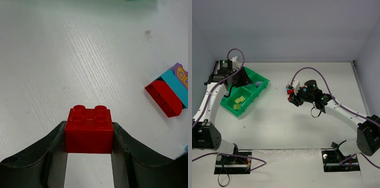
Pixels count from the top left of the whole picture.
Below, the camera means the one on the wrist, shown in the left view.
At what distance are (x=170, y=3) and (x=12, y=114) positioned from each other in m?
0.343

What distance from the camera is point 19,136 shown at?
276mm

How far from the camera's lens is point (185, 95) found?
282 mm

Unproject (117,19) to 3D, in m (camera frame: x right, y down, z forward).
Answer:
(0.042, -0.132, 0.335)

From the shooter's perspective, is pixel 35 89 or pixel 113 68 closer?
pixel 35 89

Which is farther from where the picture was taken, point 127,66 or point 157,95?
point 127,66

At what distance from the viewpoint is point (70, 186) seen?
268 mm

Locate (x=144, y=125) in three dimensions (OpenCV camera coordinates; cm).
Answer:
(8.1, 5.0, 29.8)

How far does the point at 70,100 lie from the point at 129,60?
0.122 metres

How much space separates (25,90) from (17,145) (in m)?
0.086

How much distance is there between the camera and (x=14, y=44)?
307mm

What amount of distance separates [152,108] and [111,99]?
7.0cm

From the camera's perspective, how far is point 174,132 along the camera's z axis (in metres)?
0.300

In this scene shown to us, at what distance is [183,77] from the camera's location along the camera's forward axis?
0.947ft

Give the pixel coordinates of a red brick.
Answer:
[89,130]

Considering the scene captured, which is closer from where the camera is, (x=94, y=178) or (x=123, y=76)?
(x=94, y=178)

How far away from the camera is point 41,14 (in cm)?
32.3

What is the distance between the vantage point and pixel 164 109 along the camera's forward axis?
11.79 inches
